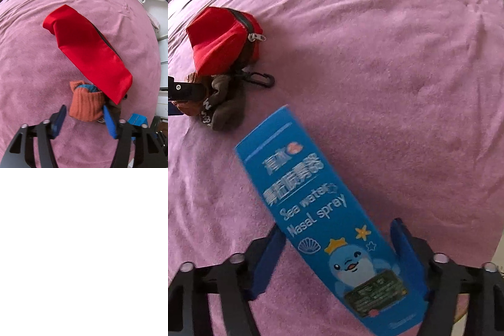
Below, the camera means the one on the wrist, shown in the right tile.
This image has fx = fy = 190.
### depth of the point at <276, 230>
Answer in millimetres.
I'd estimate 100 mm.

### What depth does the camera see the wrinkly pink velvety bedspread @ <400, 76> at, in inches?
The camera is 5.9 in from the wrinkly pink velvety bedspread @ <400, 76>.

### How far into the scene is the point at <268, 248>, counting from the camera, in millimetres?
Roughly 85 mm.

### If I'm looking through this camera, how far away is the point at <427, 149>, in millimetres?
The depth is 141 mm.

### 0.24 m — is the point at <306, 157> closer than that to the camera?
yes

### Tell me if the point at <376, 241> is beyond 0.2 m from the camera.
no

